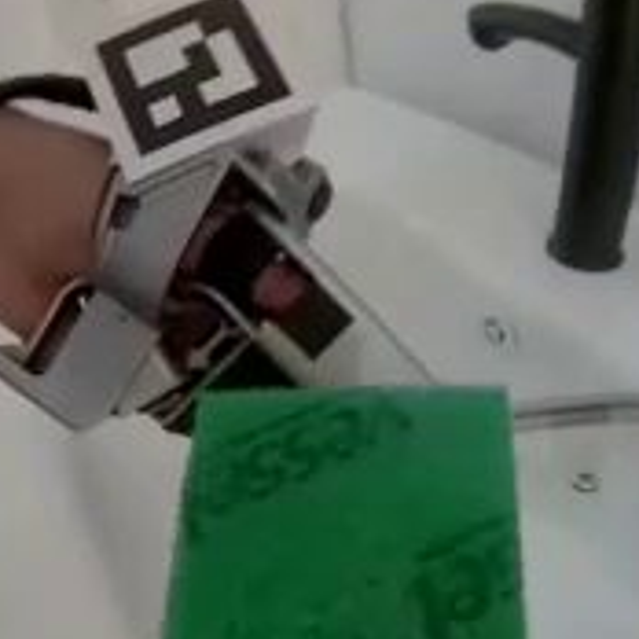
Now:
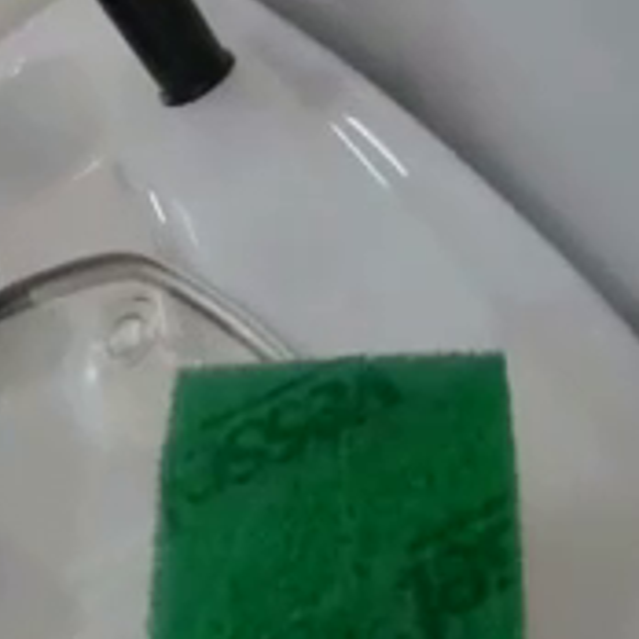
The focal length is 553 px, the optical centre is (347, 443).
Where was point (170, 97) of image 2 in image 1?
[583, 253]
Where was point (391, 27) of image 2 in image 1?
out of view
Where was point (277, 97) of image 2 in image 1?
out of view
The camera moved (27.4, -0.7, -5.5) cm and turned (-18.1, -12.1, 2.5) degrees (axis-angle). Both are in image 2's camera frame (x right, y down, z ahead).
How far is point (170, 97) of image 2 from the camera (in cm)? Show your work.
In image 1: (583, 253)
Lens distortion: too large to triangulate
Estimated depth ≈ 26.3 cm
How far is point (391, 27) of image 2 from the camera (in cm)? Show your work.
In image 1: out of view, so can't triangulate
Estimated depth ≈ 17.4 cm
